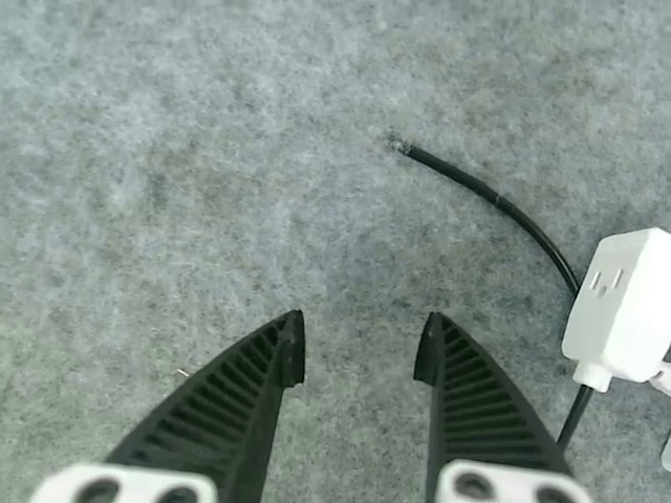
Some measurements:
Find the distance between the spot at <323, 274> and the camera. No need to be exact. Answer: Roughly 18 centimetres.
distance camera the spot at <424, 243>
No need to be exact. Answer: That's 18 centimetres.
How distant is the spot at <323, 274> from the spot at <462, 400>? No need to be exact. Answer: 9 centimetres
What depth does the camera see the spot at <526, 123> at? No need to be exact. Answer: The camera is 19 centimetres from the spot at <526, 123>.
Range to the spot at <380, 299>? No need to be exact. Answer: Its depth is about 18 centimetres.
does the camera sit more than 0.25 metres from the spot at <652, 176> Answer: no
